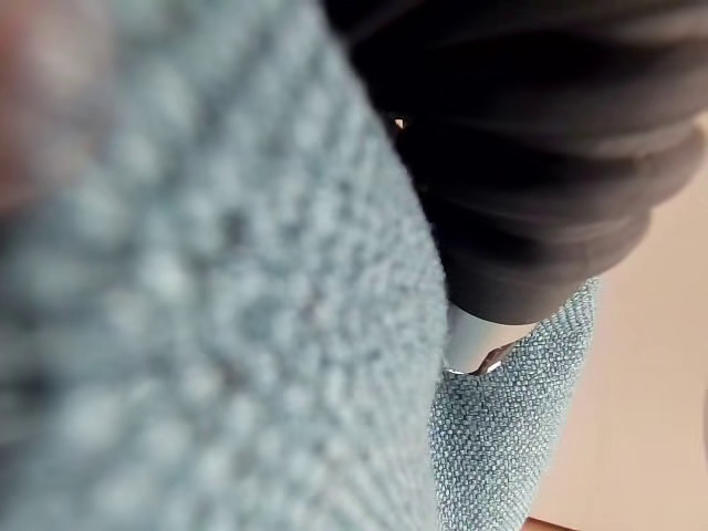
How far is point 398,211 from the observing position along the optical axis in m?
0.05

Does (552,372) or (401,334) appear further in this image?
(552,372)

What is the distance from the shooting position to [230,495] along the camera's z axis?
1.37 inches

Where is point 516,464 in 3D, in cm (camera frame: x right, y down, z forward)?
(4.8, 5.9, 10.5)

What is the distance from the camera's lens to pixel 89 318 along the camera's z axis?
0.03 m

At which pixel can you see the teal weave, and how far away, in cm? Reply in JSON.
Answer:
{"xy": [222, 333], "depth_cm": 3.6}

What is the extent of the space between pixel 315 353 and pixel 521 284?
5.1 cm

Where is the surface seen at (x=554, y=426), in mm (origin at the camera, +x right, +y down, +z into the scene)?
(63, 49, 110)

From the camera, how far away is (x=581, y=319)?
10.6 centimetres

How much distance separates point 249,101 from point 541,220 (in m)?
0.04

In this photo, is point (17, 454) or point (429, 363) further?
point (429, 363)

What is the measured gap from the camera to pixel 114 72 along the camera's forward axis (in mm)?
32

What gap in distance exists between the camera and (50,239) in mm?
31

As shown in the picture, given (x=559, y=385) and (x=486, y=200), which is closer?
(x=486, y=200)

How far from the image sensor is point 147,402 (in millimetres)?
33

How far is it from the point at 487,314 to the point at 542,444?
5.4 centimetres

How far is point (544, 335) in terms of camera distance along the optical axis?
10.8cm

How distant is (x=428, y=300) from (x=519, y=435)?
0.06 meters
